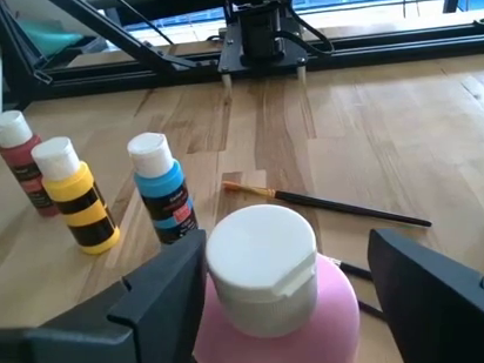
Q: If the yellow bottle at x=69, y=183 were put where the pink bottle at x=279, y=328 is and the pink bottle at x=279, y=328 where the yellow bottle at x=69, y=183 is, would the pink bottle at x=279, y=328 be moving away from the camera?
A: yes
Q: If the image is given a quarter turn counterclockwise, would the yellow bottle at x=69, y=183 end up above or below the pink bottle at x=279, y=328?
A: below
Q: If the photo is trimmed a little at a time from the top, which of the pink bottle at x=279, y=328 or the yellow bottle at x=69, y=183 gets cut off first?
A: the yellow bottle
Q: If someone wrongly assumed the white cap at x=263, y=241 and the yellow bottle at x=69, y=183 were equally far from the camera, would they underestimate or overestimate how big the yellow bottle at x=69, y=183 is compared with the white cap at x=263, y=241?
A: underestimate
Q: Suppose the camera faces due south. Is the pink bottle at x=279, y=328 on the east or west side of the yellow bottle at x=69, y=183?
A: west
